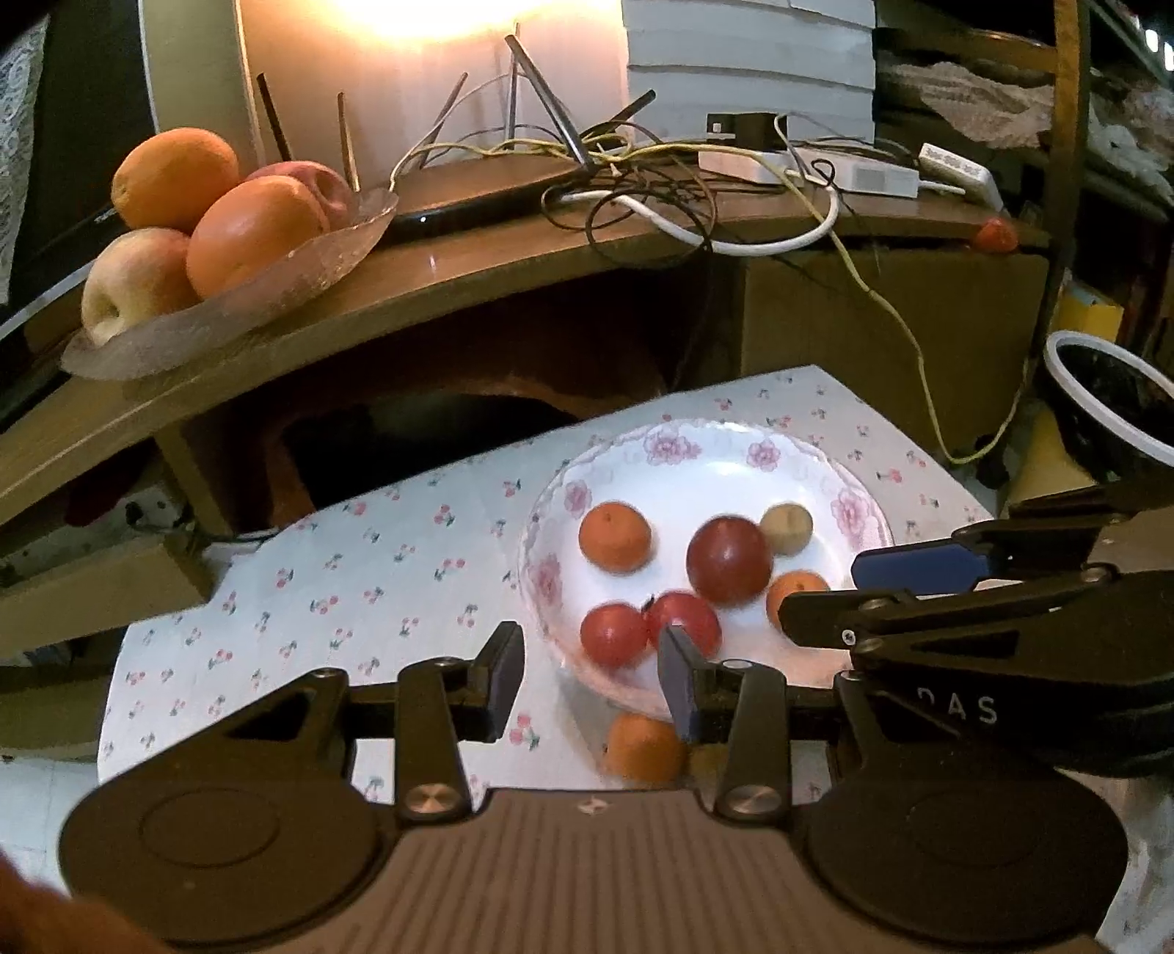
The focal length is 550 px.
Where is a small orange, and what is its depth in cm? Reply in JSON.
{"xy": [613, 531], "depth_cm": 26.2}
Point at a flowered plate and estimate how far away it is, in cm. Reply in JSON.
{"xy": [682, 472], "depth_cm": 31.4}
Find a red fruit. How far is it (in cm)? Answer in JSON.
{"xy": [674, 607], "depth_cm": 22.9}
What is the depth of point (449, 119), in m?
0.511
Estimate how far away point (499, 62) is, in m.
0.477
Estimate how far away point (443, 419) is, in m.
0.425
